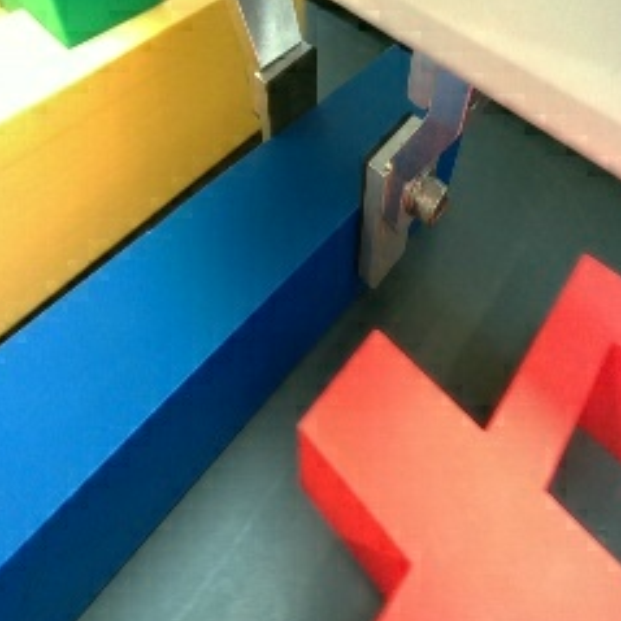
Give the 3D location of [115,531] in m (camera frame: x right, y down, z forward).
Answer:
(-0.051, 0.044, 0.107)

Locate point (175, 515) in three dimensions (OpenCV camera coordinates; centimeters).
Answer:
(-3.9, 4.4, 11.6)

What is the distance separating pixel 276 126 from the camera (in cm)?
15.0

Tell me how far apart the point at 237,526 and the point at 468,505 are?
2.46 inches

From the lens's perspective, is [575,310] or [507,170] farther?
[507,170]

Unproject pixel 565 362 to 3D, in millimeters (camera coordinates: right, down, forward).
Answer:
(67, 10, 105)

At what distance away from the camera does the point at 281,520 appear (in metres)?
0.116

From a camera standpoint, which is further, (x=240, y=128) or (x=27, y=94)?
(x=240, y=128)

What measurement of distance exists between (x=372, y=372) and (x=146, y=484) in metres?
0.064

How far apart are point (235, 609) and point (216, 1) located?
150 mm

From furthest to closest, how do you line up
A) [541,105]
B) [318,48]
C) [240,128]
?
[318,48]
[240,128]
[541,105]

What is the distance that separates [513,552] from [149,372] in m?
0.088

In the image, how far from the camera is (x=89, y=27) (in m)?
0.131

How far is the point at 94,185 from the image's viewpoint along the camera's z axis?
141 millimetres

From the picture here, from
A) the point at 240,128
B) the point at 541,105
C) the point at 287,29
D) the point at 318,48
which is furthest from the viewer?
the point at 318,48

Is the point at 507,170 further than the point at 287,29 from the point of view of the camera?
Yes

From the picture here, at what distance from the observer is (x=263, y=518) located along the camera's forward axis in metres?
0.116

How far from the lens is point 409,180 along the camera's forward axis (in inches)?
4.82

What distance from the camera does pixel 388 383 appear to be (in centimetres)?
10.2

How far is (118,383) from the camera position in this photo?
0.100 meters

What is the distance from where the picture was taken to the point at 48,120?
12.1 centimetres

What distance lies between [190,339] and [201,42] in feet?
0.300
